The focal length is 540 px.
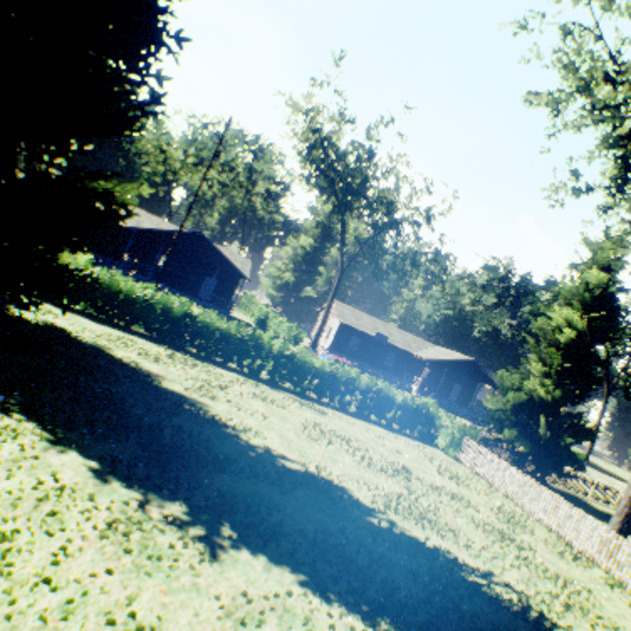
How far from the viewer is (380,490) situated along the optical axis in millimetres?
15663

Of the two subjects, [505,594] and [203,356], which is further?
[203,356]

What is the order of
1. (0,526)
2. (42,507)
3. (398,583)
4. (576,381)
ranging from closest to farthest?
(0,526)
(42,507)
(398,583)
(576,381)

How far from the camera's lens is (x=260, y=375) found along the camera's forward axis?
2768 cm

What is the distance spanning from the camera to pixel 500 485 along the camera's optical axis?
22.7 metres

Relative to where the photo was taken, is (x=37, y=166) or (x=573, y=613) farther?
(x=37, y=166)

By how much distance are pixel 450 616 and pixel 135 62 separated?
18391 mm

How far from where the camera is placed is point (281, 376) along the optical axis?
27783 mm

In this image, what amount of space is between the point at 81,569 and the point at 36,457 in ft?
10.4

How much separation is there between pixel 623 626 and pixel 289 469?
9.22 m

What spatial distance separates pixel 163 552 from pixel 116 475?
8.09 ft

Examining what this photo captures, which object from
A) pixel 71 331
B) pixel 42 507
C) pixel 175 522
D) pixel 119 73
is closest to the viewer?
pixel 42 507

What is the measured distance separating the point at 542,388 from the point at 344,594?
24069mm

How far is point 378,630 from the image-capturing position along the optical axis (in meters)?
7.92

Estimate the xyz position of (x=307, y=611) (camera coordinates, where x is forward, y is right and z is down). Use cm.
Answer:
(787, -7, 438)

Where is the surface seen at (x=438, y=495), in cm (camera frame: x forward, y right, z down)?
(1797, 433, 629)

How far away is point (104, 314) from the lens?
26.1 m

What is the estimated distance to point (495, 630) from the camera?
9.40 metres

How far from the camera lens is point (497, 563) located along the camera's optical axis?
43.7 feet

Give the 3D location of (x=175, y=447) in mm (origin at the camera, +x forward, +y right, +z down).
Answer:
(12722, -3080, 3037)

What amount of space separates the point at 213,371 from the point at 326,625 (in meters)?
17.2

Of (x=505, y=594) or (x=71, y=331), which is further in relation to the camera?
(x=71, y=331)

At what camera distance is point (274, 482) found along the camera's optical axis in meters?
12.9
